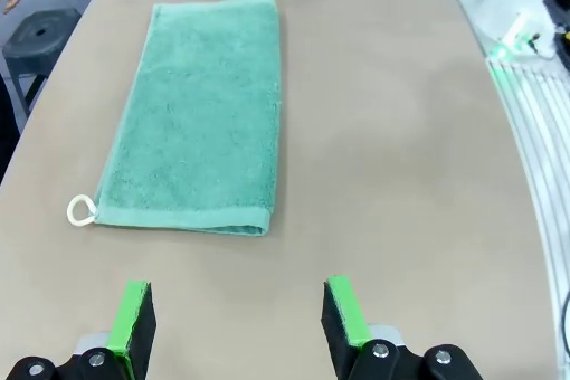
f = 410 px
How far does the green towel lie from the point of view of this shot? About 15.8 inches.
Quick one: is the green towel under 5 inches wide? No.
